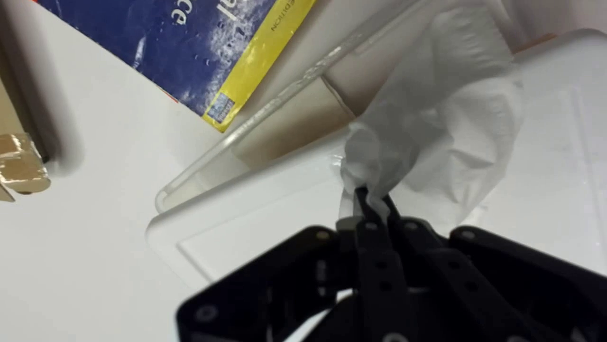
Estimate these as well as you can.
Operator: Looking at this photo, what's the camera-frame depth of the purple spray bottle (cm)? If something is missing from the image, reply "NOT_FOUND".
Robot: NOT_FOUND
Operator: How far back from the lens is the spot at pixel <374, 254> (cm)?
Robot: around 10.2 cm
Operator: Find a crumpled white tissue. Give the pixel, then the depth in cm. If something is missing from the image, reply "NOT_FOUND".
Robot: <455, 132>, 16.2 cm
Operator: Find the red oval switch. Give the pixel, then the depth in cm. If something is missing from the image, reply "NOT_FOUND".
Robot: NOT_FOUND
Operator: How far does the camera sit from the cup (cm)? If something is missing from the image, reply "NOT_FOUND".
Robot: NOT_FOUND
